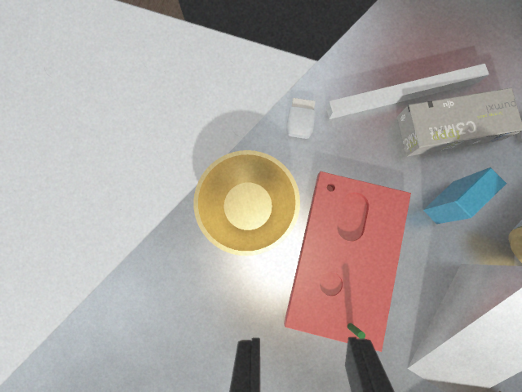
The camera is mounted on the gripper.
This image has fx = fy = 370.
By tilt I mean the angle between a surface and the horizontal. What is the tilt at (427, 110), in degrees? Around 0 degrees
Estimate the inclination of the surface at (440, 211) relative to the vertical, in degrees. Around 0 degrees
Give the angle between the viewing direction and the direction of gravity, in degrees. Around 9 degrees
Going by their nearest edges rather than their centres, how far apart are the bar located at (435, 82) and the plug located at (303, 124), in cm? Around 1.0cm
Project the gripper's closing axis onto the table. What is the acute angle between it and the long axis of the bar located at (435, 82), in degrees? Around 14 degrees
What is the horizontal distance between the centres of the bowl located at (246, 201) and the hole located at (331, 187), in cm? Around 6.9cm
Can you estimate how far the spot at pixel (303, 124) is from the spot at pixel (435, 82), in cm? Around 11.6cm
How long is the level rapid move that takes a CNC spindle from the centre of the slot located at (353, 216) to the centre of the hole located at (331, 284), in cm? Around 5.6cm
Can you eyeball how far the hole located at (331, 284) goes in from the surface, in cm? Around 0.3cm
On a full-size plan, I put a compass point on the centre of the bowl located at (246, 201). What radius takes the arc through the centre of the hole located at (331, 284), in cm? Around 9.0cm
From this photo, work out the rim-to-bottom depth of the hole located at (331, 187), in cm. Around 1.0cm
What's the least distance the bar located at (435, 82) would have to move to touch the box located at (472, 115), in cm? Around 1.2cm
